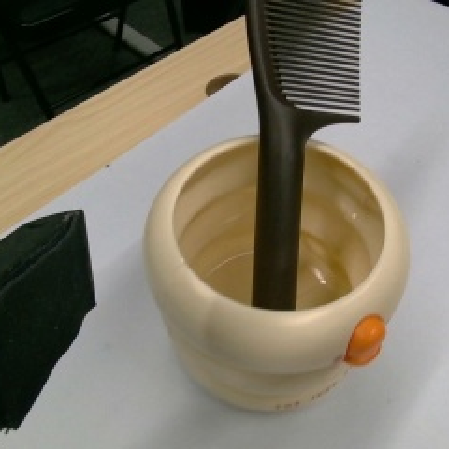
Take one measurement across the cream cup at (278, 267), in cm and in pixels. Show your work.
True size ≈ 9.4 cm
Edges: (162, 313), (401, 220)
Size in pixels = √((401 − 162)² + (313 − 220)²) = 256 px
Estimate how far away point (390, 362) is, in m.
0.217
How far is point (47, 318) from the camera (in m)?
0.076
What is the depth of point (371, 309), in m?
0.134
